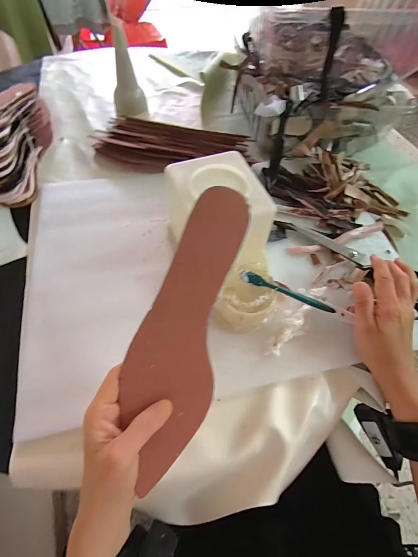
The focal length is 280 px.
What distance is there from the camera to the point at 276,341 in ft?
1.08

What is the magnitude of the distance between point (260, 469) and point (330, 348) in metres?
0.16

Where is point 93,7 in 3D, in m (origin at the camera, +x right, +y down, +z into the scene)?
(-0.521, -1.219, 1.254)

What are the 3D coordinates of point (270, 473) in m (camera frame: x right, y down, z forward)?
(0.064, 0.201, 0.287)

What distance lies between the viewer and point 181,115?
0.60m

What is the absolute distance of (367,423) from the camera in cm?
33.9

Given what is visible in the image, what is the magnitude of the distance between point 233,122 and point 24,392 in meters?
0.57

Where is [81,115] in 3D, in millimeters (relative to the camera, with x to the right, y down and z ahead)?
(-259, -332, 569)

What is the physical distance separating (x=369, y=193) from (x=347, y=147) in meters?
0.12

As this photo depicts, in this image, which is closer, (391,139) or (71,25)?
(71,25)

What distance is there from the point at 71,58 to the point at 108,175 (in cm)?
48.2

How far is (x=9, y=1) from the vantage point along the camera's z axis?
120.6 cm

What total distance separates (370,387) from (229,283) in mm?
205

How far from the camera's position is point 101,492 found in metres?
0.22

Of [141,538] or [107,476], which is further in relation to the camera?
[141,538]

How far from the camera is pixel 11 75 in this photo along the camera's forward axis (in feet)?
2.10

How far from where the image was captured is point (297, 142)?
1.657 feet

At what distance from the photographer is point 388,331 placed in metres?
0.30

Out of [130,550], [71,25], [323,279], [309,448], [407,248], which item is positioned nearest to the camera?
[130,550]

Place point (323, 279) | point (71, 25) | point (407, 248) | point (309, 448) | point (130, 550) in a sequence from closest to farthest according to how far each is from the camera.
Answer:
point (130, 550)
point (309, 448)
point (323, 279)
point (407, 248)
point (71, 25)

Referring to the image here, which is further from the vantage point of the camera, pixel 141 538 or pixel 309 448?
pixel 309 448

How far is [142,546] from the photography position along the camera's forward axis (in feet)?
0.83

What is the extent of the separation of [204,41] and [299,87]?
1.44m
